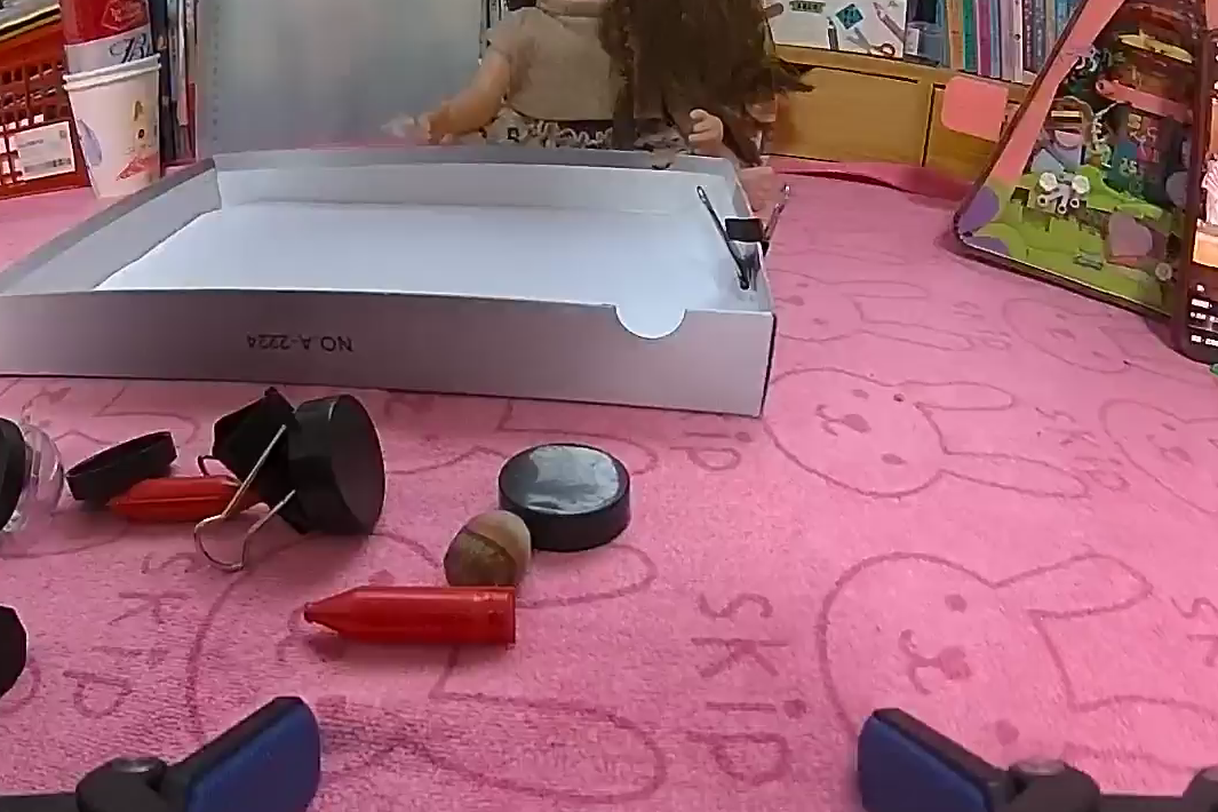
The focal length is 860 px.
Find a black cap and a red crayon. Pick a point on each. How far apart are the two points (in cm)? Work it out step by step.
Black cap: at (571, 492), depth ~ 21.2 cm
Red crayon: at (406, 615), depth ~ 17.7 cm
Offset in the image plane ~ 4.3 cm
Depth offset = 21.2 - 17.7 = 3.5 cm
Distance = sqrt(offset in the image plane**2 + depth offset**2) = sqrt(4.3**2 + 3.5**2) = 5.5 cm
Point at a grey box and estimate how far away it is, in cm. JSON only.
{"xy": [571, 276], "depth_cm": 35.5}
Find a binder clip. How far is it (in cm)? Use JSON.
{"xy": [310, 461], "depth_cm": 19.2}
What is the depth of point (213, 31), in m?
0.534
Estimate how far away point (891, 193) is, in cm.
53.5
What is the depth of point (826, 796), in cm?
15.2
